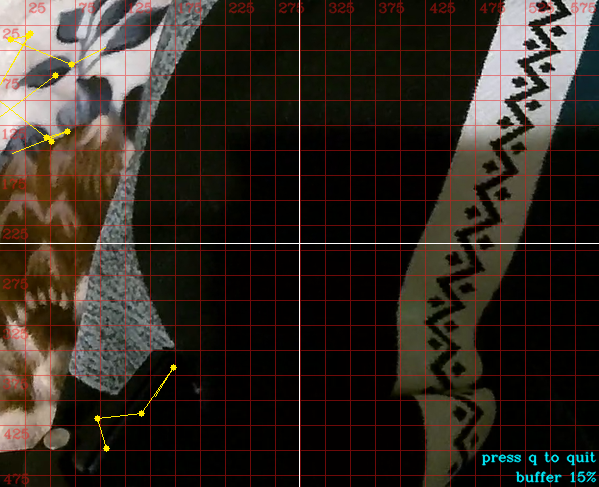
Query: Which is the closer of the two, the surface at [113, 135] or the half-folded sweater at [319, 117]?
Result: the half-folded sweater at [319, 117]
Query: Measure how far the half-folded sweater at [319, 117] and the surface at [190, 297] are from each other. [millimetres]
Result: about 55 mm
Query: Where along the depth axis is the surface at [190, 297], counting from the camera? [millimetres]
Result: about 100 mm
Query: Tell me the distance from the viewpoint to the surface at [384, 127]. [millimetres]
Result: about 92 mm
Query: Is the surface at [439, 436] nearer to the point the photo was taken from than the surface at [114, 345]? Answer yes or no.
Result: yes
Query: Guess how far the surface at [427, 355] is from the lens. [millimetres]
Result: about 89 mm
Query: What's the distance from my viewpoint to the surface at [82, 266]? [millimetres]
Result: about 107 mm
